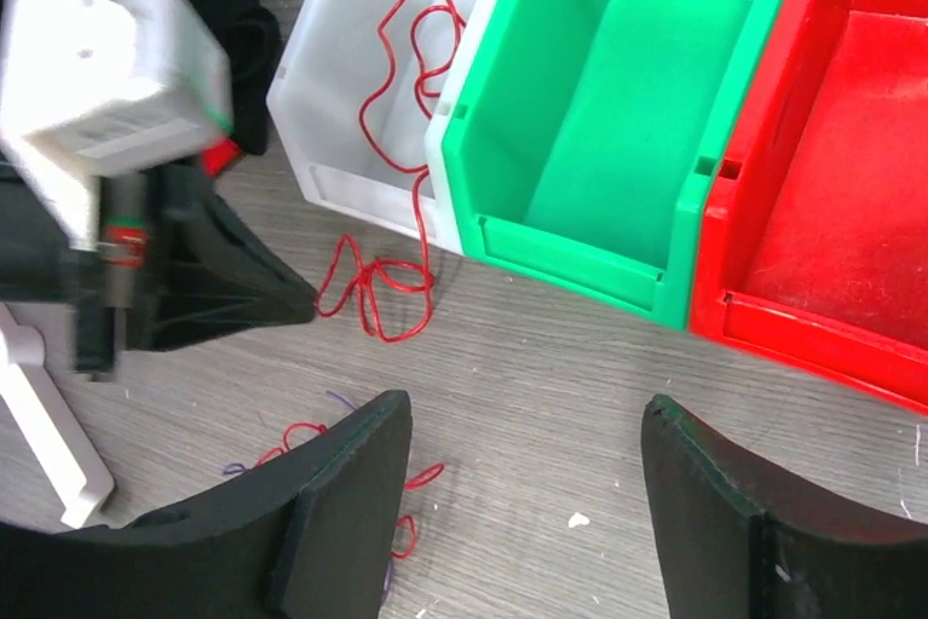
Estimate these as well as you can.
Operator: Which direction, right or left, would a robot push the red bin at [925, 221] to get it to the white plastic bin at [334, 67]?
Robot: left
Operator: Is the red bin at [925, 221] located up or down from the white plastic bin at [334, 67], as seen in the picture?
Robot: down
